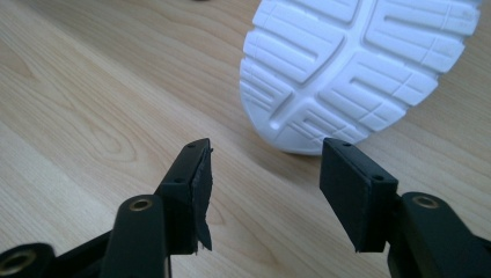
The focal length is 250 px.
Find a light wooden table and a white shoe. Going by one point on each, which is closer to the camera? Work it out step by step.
Light wooden table: pixel (87, 97), depth ≈ 19.3 cm
White shoe: pixel (360, 64), depth ≈ 12.4 cm
Comparison: 12.4 < 19.3
Closer to the camera: white shoe
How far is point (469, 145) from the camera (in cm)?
16.9
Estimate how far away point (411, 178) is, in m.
0.163
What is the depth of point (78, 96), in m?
0.194
